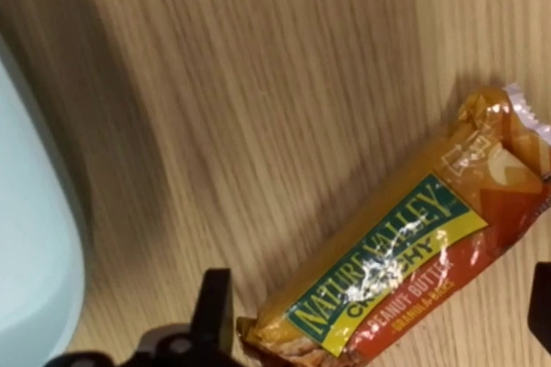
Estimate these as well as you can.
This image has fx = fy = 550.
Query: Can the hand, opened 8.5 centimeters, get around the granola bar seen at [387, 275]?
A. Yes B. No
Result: A
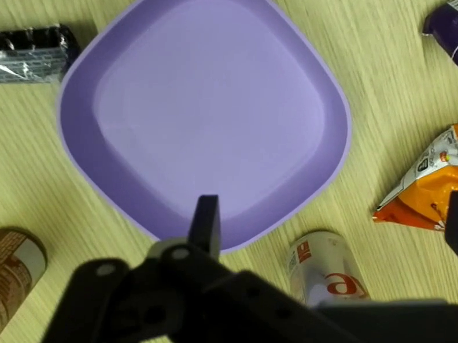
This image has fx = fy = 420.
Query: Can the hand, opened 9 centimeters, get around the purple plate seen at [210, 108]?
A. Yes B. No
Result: B
